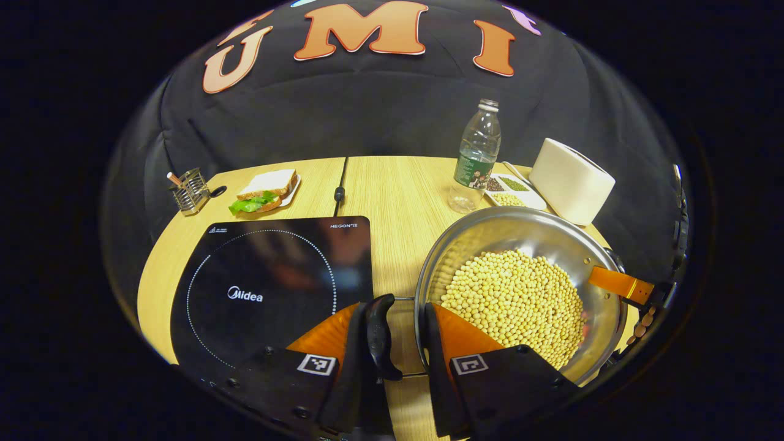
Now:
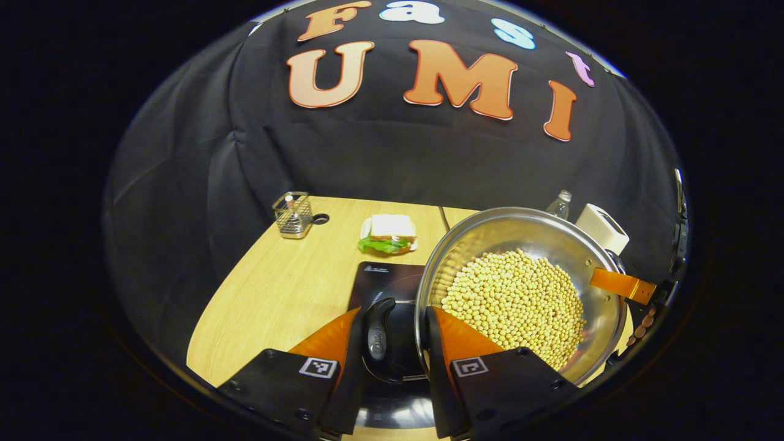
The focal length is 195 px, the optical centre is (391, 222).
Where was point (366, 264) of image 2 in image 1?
[219, 230]
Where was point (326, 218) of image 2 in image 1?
[224, 190]
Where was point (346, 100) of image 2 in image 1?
[244, 75]
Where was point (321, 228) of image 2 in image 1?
[215, 200]
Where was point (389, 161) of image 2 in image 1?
[289, 122]
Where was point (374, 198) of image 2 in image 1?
[284, 165]
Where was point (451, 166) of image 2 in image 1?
[356, 114]
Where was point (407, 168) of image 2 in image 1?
[308, 126]
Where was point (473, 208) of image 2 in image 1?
[396, 161]
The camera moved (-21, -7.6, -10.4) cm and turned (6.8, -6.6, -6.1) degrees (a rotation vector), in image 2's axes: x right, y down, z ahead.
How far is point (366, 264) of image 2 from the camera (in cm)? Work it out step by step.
In image 1: (219, 230)
Lens distortion: too large to triangulate
Depth ~ 36.3 cm
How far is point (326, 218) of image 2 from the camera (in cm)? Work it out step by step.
In image 1: (224, 190)
Lens distortion: too large to triangulate
Depth ~ 58.1 cm
